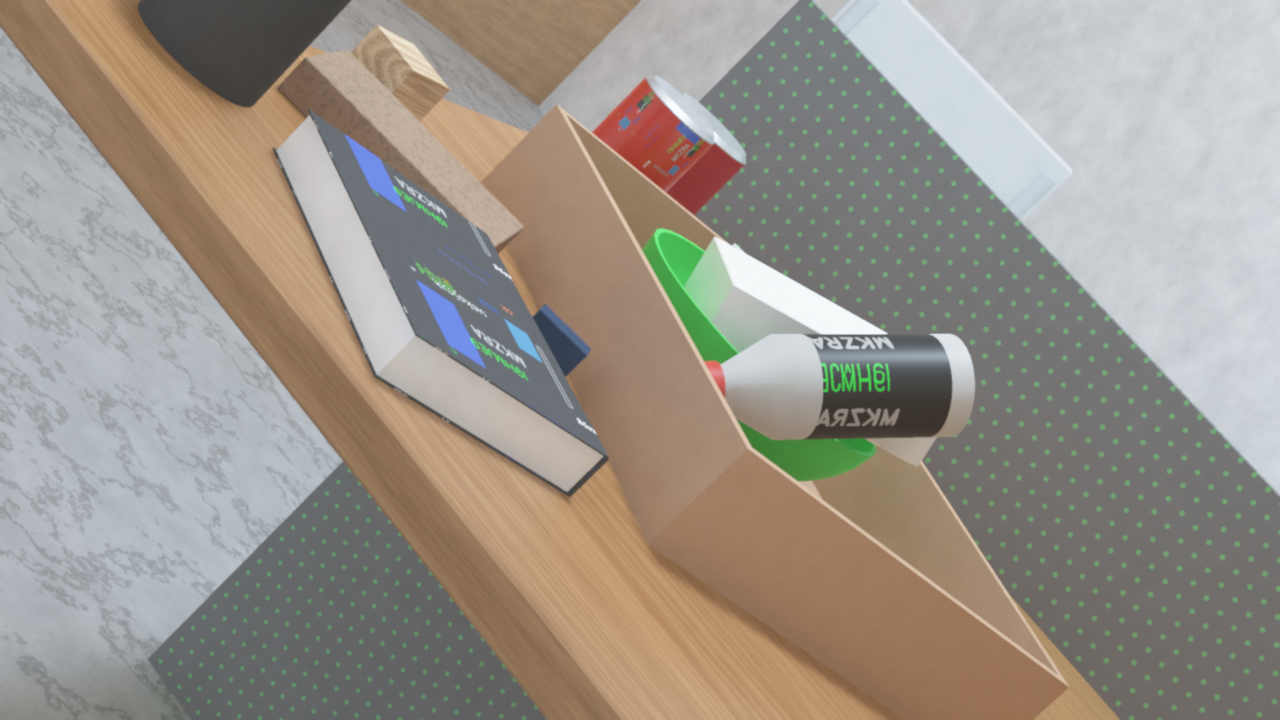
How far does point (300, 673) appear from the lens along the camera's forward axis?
2.141m

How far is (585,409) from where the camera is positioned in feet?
4.488

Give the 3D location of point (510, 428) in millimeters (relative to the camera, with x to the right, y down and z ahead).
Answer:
(-64, 34, 1183)

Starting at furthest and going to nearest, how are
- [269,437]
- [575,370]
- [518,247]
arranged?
[269,437], [518,247], [575,370]

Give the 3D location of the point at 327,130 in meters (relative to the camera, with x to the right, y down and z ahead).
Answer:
(-0.167, -0.123, 1.274)

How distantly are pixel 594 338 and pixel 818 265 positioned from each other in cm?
62.3

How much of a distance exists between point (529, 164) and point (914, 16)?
2.130 m

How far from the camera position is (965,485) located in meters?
1.933

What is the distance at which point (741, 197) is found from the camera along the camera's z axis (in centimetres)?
202.1

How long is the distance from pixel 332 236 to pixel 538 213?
0.317 metres

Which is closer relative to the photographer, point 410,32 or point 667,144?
point 667,144

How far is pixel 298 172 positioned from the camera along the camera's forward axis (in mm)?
1259

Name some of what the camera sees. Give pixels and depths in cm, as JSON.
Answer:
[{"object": "box", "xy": [394, 137], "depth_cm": 139.1}]

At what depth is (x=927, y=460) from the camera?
194.6 cm

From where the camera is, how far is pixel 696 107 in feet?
5.838

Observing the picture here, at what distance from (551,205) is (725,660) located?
15.61 inches

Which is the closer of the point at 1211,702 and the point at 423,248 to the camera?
the point at 423,248

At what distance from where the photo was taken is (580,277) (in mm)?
1442
